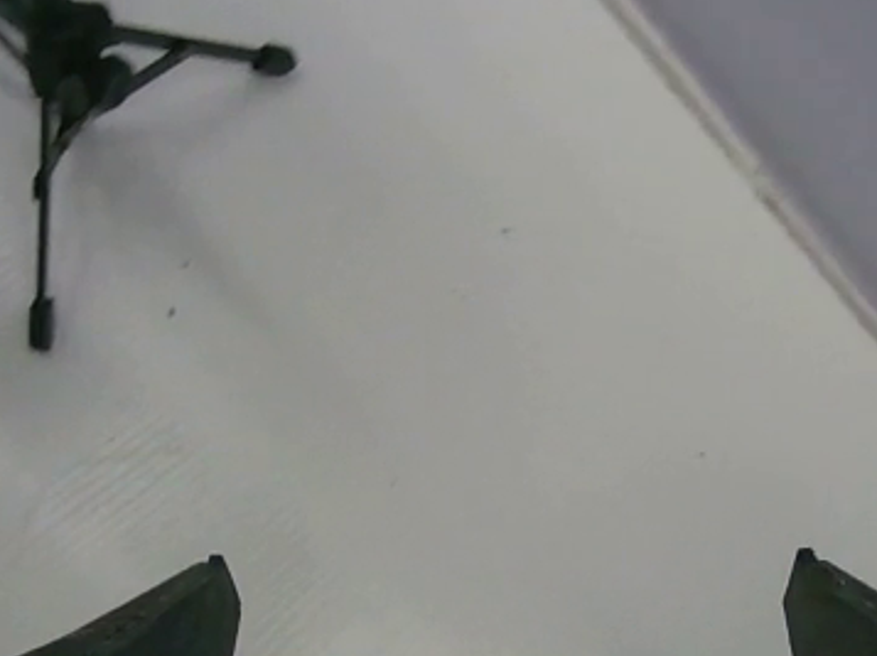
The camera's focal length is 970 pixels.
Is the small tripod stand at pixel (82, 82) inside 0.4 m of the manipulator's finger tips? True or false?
true
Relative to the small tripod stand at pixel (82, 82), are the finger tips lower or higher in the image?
lower
